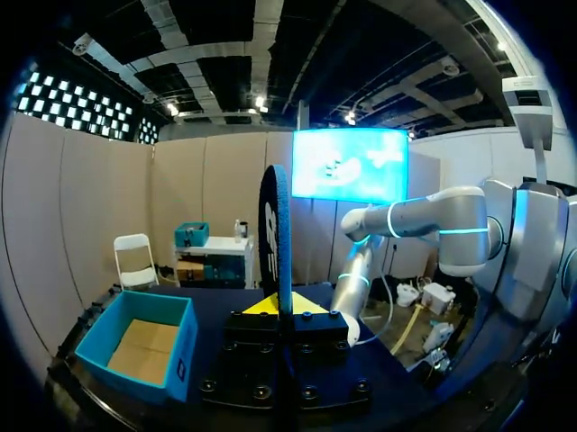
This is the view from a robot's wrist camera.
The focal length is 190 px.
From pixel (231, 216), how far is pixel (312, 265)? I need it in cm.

109.6 centimetres

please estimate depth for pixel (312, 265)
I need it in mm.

2175 millimetres

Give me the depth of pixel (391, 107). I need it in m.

4.956 metres

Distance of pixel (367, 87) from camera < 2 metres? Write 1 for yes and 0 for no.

0

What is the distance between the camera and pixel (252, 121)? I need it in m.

6.664 metres

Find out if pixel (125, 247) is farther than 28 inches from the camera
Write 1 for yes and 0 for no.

1

